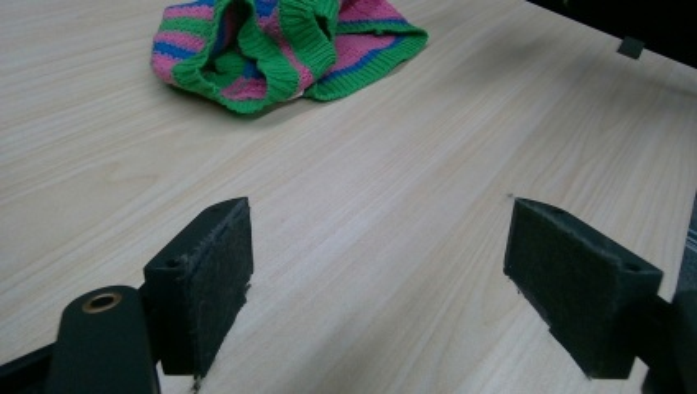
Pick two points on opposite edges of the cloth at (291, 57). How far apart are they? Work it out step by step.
True span ~ 19.4 cm
Endpoints: (152, 57), (413, 57)
Span in pixels = 413 - 152 = 261 px
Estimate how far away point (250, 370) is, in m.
0.135
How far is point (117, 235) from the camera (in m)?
0.163
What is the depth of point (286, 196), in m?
0.190
